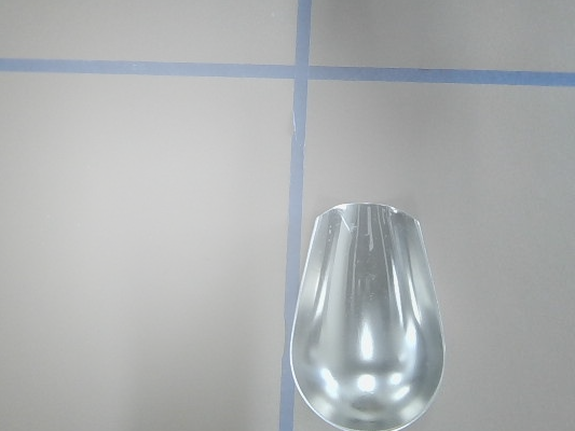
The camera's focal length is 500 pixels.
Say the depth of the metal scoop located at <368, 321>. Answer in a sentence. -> In camera coordinates, the metal scoop located at <368, 321> has a depth of 0.336 m.
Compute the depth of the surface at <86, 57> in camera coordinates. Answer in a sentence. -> In camera coordinates, the surface at <86, 57> has a depth of 0.377 m.
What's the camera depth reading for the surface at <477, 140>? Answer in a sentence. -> The surface at <477, 140> has a depth from the camera of 0.353 m.
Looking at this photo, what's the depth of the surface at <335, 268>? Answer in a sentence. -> The camera is separated from the surface at <335, 268> by 0.344 m.
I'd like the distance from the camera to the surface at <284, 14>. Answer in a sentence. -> The z-distance from the camera to the surface at <284, 14> is 0.367 m.
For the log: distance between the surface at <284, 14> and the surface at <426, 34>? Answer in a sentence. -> The actual distance between the surface at <284, 14> and the surface at <426, 34> is close to 0.105 m.
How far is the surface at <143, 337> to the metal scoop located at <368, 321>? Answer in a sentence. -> In the real scene, the surface at <143, 337> and the metal scoop located at <368, 321> are separated by 0.162 m, point to point.
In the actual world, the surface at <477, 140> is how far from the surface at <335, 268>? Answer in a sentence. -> The segment joining the surface at <477, 140> and the surface at <335, 268> has a length of 0.137 m.
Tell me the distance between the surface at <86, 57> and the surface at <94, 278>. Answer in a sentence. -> distance from the surface at <86, 57> to the surface at <94, 278> is roughly 0.164 m
